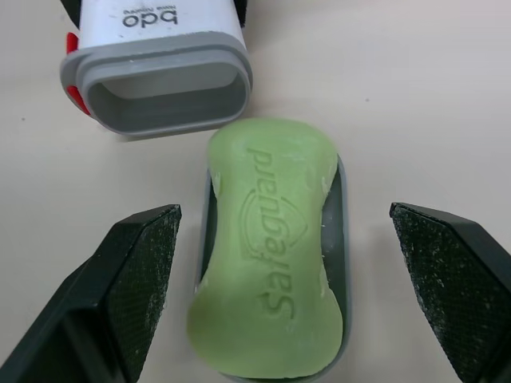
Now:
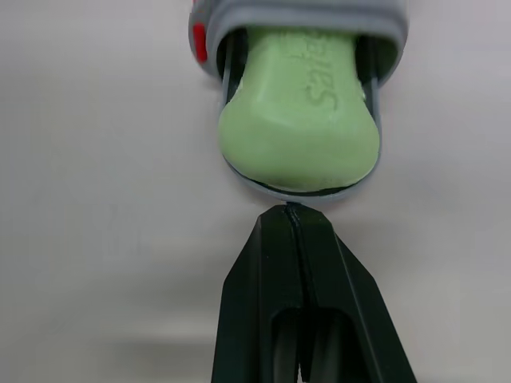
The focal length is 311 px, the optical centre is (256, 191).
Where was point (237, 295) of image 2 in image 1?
on the gripper
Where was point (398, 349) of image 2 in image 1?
on the gripper
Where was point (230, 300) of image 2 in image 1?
on the gripper
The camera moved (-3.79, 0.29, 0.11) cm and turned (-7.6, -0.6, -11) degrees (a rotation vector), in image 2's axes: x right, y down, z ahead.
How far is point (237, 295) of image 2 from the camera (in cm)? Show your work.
Match in image 1: it moves with the camera, so can't triangulate
Depth ≈ 6.2 cm
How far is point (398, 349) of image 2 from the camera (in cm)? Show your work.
Match in image 1: it moves with the camera, so can't triangulate
Depth ≈ 5.5 cm
